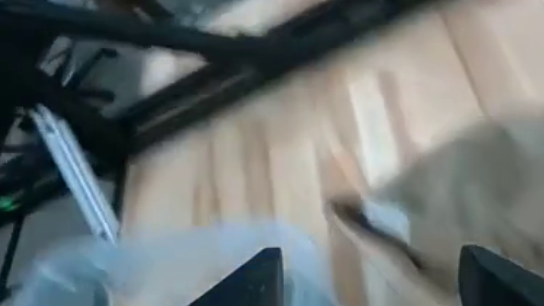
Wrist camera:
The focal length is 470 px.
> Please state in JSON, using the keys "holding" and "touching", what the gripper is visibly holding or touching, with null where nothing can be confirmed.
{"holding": null, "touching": null}
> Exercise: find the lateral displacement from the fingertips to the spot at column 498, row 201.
For the fingers to line up with the spot at column 498, row 201, the hand should shift 8.9 centimetres right.
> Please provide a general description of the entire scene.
The photo is heavily blurred and shows a light wooden surface with darker streaks, bordered by a dark frame-like structure towards the upper left. A greyish-beige, indistinct object lies on the right, and a translucent, pale bluish-white item appears at the lower left. Two dark gripper fingers are visible at the bottom edge.
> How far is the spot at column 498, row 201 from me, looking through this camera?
The camera depth at the spot at column 498, row 201 is 29.0 centimetres.
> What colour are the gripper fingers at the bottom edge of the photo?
The gripper fingers are black.
